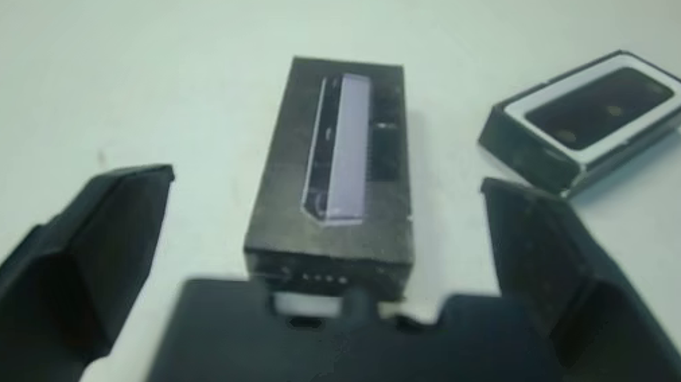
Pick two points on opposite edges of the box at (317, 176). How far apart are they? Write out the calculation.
True span ≈ 5.0 cm
Edges: (264, 172), (407, 184)
Span in pixels = √((407 - 264)² + (184 - 172)²) = 144 px
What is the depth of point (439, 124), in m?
0.202
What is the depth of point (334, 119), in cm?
15.8
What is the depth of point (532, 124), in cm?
17.0
